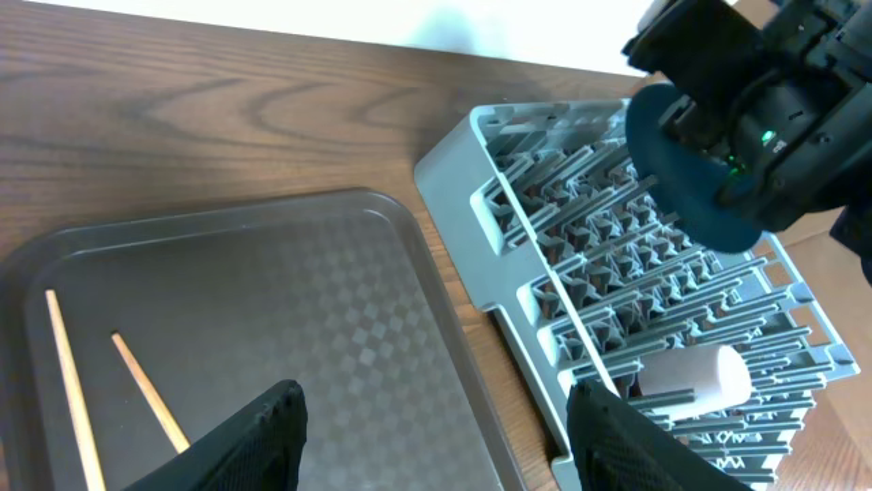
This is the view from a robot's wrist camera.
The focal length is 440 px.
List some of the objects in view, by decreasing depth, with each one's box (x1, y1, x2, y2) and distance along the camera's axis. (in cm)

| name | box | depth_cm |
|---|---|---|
| light blue dish rack | [414, 100, 860, 491] | 49.2 |
| white cup | [638, 345, 752, 420] | 41.6 |
| black tray | [0, 191, 523, 491] | 37.1 |
| wooden chopstick | [112, 331, 189, 453] | 27.4 |
| wooden chopstick | [45, 289, 105, 491] | 25.6 |

